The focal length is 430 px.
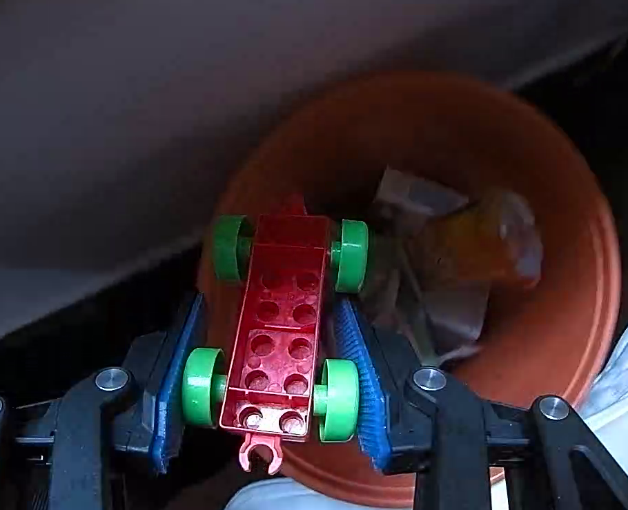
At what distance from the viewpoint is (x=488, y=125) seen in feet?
0.79

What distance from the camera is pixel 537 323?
26.7 centimetres

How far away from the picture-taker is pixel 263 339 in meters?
0.10

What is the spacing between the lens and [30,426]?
0.211 ft

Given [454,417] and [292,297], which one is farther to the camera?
[292,297]

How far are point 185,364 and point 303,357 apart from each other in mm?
28

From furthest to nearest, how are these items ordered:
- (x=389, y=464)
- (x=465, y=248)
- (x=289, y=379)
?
1. (x=465, y=248)
2. (x=289, y=379)
3. (x=389, y=464)

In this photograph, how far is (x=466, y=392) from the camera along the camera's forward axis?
7.9 cm

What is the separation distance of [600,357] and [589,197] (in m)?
0.09

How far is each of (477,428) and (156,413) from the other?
0.195 ft

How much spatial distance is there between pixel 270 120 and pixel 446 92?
104 millimetres

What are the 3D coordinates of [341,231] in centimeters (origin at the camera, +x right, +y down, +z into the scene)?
(0.8, -0.7, 12.2)

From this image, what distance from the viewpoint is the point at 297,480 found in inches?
7.73

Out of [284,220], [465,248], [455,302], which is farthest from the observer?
[455,302]

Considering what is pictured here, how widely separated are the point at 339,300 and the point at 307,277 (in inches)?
0.47

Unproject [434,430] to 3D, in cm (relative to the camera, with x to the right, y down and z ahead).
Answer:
(2.2, 3.3, 7.1)

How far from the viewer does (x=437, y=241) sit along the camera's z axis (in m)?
0.29

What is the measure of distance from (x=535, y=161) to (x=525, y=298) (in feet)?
0.33

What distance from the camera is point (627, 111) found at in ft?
1.01

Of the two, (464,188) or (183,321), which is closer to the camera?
(183,321)

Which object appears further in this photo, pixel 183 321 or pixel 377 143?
pixel 377 143

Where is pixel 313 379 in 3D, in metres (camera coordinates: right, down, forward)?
(0.000, 0.029, 0.096)

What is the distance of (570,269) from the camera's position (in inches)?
9.21
